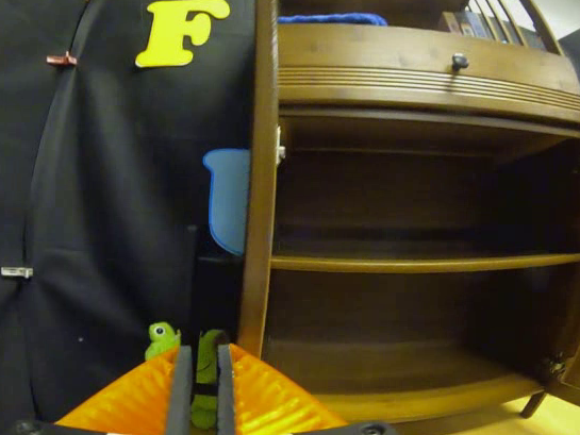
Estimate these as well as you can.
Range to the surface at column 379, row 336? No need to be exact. 80 centimeters
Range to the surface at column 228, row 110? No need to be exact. 89 centimeters
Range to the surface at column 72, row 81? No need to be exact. 83 centimeters
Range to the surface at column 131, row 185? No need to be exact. 85 centimeters
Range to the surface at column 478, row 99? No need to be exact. 42 centimeters
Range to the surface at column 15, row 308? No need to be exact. 68 centimeters
